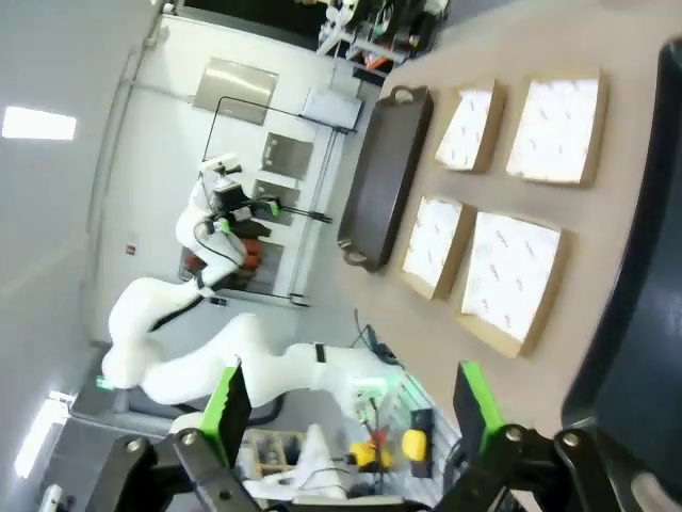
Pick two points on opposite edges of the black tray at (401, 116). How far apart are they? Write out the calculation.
Real size ≈ 41.3 cm
Opposite edges: (357, 265), (409, 89)
Apparent size = √((409 − 357)² + (265 − 89)²) = 184 px
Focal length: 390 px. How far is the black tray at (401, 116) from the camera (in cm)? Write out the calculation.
Distance from the camera = focal length × real size ÷ apparent size = 390 × 41.3 ÷ 184 = 87.5 cm
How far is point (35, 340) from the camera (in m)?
2.417
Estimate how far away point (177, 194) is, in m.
3.777
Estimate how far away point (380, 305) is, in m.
0.744
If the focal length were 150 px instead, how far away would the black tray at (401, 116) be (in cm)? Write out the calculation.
Distance from the camera = focal length × real size ÷ apparent size = 150 × 41.3 ÷ 184 = 33.7 cm
